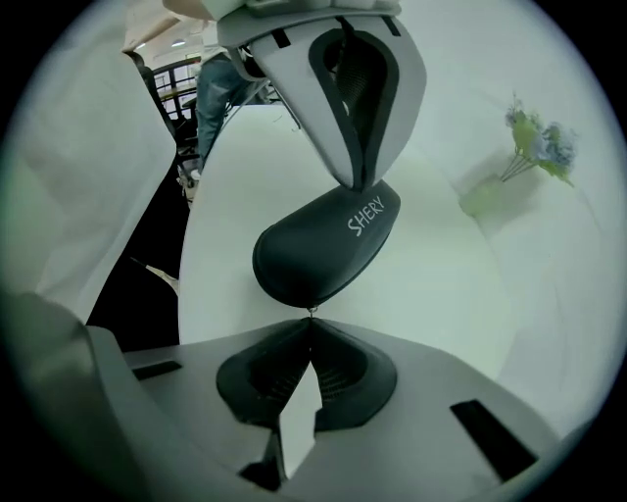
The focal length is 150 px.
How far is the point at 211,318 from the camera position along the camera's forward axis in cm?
9.9

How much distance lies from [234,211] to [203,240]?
0.046 metres

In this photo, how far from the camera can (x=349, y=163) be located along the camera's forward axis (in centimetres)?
7.0

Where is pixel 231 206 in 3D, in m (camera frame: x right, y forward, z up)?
(-0.092, 0.153, 0.047)

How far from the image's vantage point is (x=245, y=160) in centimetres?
19.3

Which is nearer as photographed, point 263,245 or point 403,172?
point 263,245

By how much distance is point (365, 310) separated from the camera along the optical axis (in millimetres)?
131

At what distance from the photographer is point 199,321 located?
0.096m

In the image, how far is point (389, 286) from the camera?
0.147 metres

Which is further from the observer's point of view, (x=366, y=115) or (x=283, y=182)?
(x=283, y=182)

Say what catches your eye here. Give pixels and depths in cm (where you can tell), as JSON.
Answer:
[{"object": "glasses case", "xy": [324, 250]}, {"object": "white table", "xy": [441, 294], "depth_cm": 15.5}]

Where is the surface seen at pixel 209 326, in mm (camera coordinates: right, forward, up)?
(-83, 96, -63)

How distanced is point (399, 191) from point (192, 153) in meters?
1.627

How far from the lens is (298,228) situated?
10.9cm

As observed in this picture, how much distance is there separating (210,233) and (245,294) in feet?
0.241

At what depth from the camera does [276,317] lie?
11.3 centimetres

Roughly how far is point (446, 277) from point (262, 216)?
0.855 ft

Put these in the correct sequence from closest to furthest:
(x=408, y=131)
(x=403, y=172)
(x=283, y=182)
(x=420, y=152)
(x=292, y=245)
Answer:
1. (x=408, y=131)
2. (x=292, y=245)
3. (x=283, y=182)
4. (x=403, y=172)
5. (x=420, y=152)
